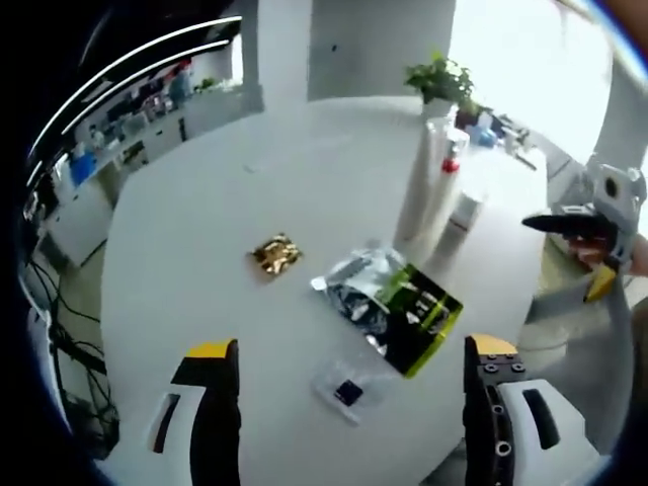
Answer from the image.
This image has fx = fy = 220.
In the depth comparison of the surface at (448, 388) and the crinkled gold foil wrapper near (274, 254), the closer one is the surface at (448, 388).
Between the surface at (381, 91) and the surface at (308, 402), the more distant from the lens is the surface at (381, 91).
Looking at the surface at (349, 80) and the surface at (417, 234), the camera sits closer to the surface at (417, 234).
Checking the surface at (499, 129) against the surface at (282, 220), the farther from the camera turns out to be the surface at (499, 129).
